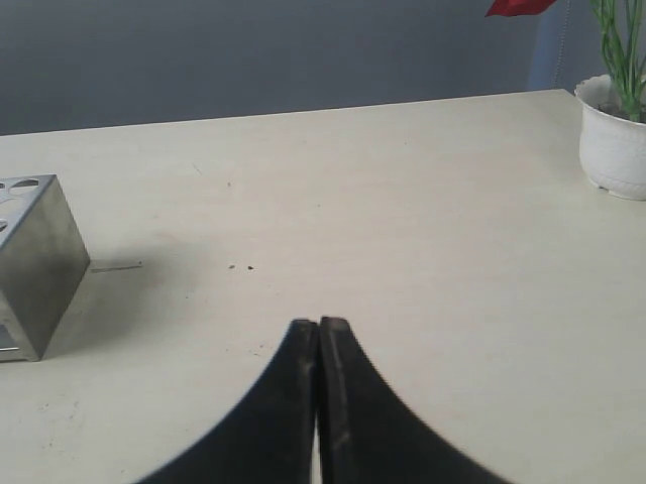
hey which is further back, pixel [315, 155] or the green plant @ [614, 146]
pixel [315, 155]
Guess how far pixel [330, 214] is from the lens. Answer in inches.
18.3 inches
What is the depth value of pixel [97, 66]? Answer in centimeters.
90.7 centimeters
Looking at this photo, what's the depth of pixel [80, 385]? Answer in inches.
12.8 inches
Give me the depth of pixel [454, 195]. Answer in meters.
0.480 meters
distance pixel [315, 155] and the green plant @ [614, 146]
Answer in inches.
11.4 inches
